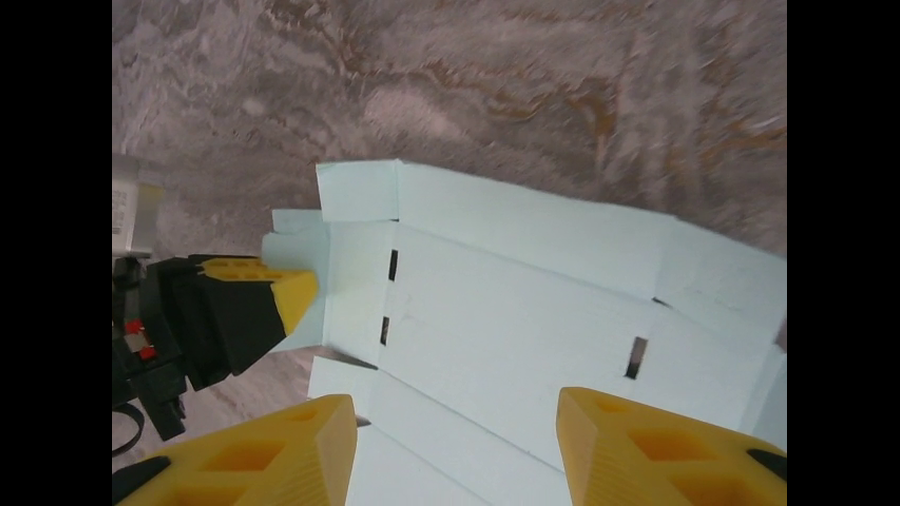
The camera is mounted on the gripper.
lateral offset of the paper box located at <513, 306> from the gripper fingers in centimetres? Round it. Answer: 3 right
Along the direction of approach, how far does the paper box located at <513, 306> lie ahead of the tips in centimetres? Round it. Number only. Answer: 12
